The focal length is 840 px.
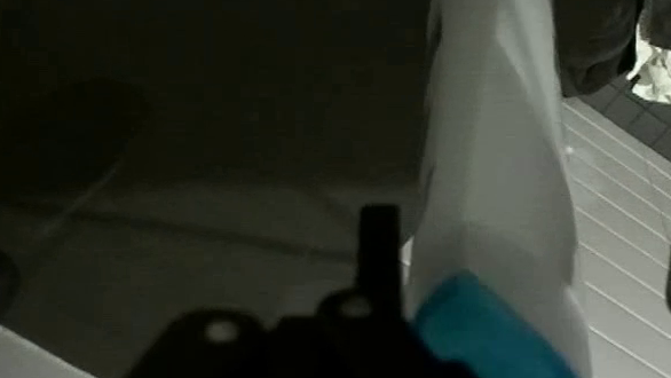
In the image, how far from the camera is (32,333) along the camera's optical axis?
482 mm

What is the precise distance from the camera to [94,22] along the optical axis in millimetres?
379

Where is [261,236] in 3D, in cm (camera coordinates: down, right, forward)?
(2.3, -3.6, 42.2)

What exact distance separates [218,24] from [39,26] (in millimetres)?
85

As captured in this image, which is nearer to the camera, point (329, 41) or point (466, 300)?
point (466, 300)

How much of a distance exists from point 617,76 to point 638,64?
0.037 metres

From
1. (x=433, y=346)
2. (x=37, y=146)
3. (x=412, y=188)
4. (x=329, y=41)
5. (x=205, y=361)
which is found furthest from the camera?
(x=37, y=146)

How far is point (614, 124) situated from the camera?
140.2 cm

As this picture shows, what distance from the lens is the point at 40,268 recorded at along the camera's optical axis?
45.7cm

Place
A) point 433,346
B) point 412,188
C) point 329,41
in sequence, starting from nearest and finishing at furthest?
point 433,346 < point 329,41 < point 412,188

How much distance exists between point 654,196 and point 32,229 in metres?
1.008

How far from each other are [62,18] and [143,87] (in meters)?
0.046

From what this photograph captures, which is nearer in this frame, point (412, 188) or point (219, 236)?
point (412, 188)

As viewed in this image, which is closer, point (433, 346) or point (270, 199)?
point (433, 346)

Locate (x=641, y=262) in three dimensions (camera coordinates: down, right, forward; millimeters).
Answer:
(91, 380, 1021)

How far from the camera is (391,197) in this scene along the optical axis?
1.298 feet

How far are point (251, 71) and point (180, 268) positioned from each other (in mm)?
122

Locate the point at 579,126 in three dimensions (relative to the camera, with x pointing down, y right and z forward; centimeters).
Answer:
(-9.7, 37.9, 127.5)

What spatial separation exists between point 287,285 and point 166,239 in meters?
0.066

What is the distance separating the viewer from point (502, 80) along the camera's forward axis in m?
0.218

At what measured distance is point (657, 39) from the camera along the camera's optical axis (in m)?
1.240

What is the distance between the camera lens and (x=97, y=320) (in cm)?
46.9

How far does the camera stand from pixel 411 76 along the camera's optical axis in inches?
14.21
